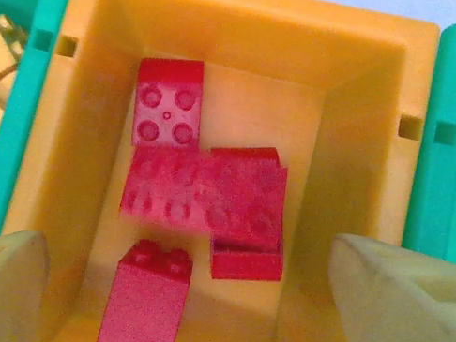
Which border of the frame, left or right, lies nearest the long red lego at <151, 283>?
left
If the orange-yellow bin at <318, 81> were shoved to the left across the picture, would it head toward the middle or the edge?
the middle
